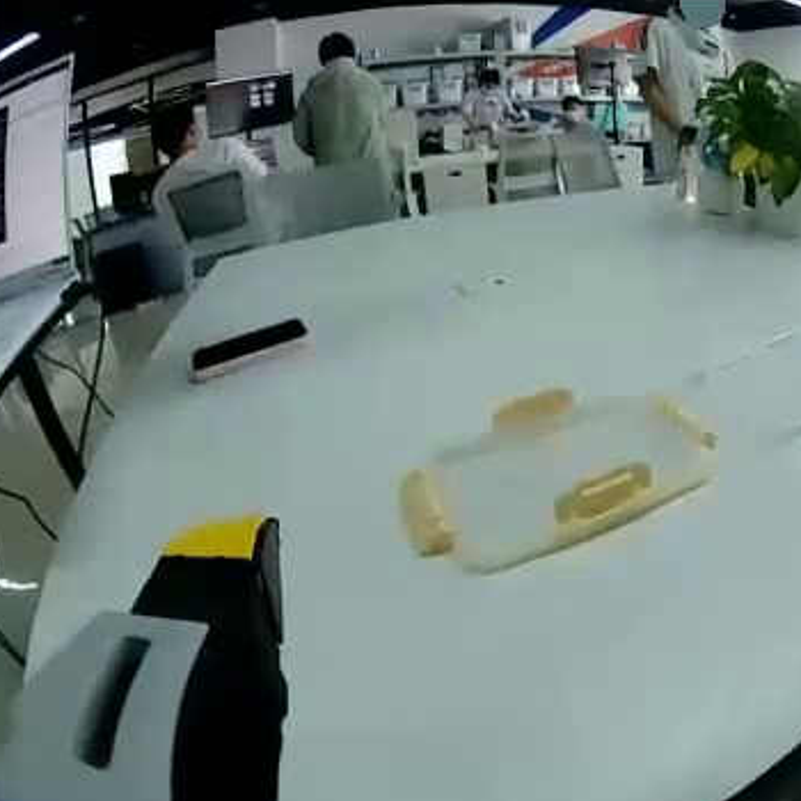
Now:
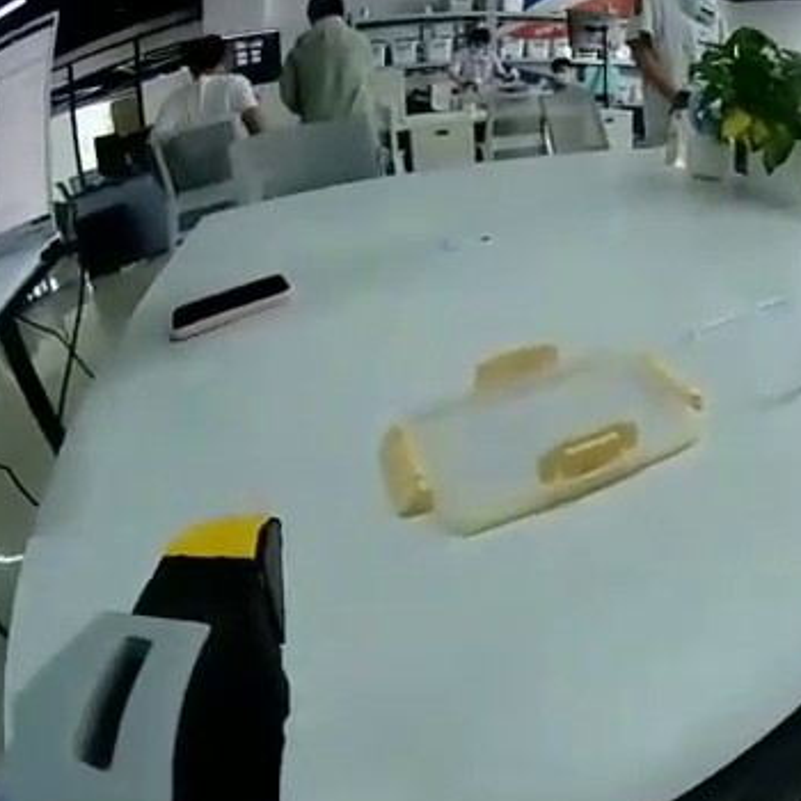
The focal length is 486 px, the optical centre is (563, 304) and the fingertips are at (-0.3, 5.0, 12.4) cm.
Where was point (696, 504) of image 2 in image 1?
[710, 541]
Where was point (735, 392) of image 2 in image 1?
[748, 430]
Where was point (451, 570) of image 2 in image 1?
[468, 608]
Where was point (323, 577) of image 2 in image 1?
[343, 613]
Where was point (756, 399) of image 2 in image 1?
[768, 435]
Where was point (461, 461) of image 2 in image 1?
[480, 503]
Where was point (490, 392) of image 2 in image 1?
[508, 436]
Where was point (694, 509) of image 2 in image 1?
[708, 545]
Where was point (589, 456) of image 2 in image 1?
[603, 497]
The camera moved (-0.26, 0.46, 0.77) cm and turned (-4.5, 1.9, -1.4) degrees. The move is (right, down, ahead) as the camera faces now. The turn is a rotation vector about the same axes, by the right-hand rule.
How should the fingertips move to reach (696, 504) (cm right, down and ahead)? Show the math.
Same point in image 1: (710, 541)
Lens distortion: too large to triangulate
Depth ~ 24.2 cm
Right of the camera ~ 7.3 cm
Down from the camera ~ 10.9 cm
From the fingertips = (right, down, depth) - fingertips = (7.3, 10.9, 24.2) - (-0.3, 5.0, 12.4) = (7.6, 5.9, 11.8) cm
Would closing now pinch that exact spot? no
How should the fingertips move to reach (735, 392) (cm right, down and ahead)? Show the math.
Same point in image 1: (748, 430)
Lens distortion: too large to triangulate
Depth ~ 33.4 cm
Right of the camera ~ 12.6 cm
Down from the camera ~ 6.4 cm
From the fingertips = (right, down, depth) - fingertips = (12.6, 6.4, 33.4) - (-0.3, 5.0, 12.4) = (12.9, 1.4, 21.0) cm
Would closing now pinch that exact spot? no
